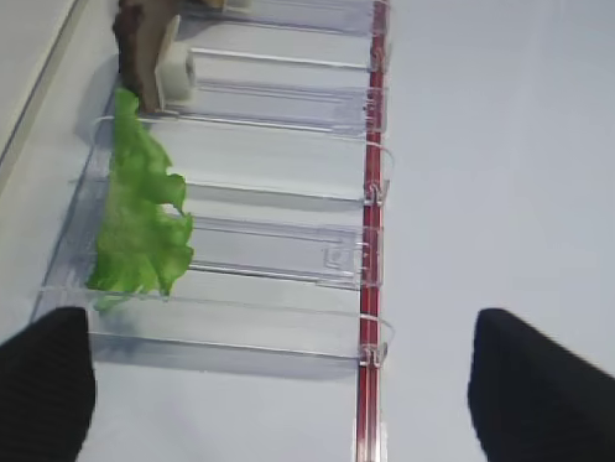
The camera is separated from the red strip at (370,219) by 38 centimeters.
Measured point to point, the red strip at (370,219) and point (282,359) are 10 centimeters apart.
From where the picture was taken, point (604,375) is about 9 centimeters away.
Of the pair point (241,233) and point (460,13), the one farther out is point (460,13).
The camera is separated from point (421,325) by 34 centimeters.
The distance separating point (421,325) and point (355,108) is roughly 16 centimeters.
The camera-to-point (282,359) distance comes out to 33 centimeters.
